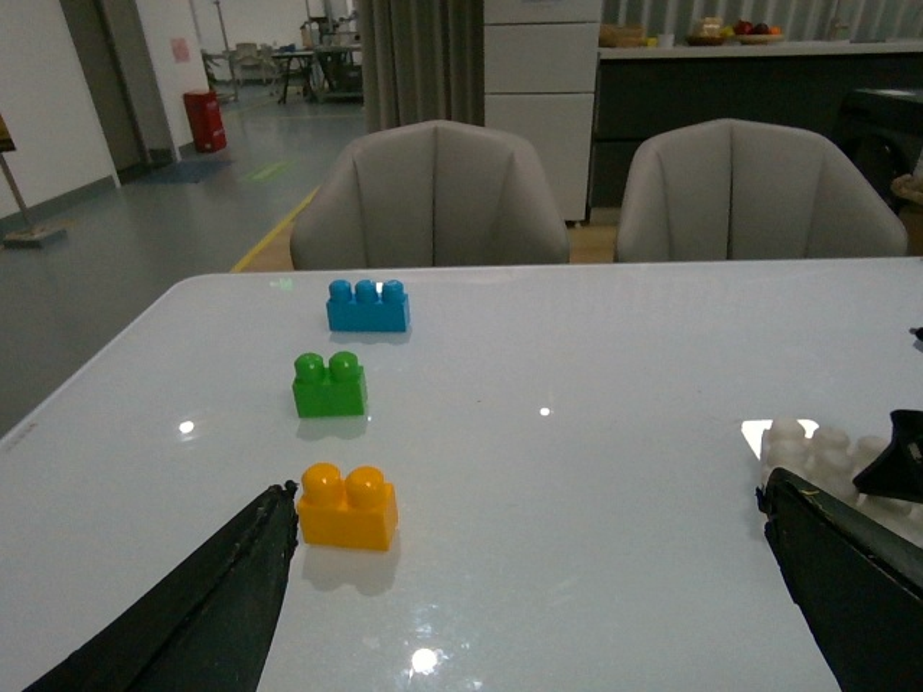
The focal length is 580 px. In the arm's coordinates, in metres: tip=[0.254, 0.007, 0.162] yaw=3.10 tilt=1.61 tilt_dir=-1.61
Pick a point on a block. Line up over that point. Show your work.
Block: pixel (351, 512)
Spot straight below the gripper: below the picture
Error right in the picture: about -0.079 m
Error up in the picture: about 0.218 m
Picture right, in the arm's axes = (cos(yaw), sin(yaw)) = (cos(3.10), sin(3.10)) = (-0.999, 0.042)
Picture up, in the arm's axes = (-sin(yaw), cos(yaw)) = (-0.042, -0.999)
Move = error right * picture right + error up * picture up = -0.079 * (-0.999, 0.042) + 0.218 * (-0.042, -0.999) = (0.070, -0.221) m
Goal = tip + move = (0.254, 0.007) + (0.070, -0.221) = (0.324, -0.214) m
Length of the move = sqrt(0.070^2 + (-0.221)^2) = 0.232 m
Lined up before moving (within 0.02 m)? 0.232 >= 0.02, so no
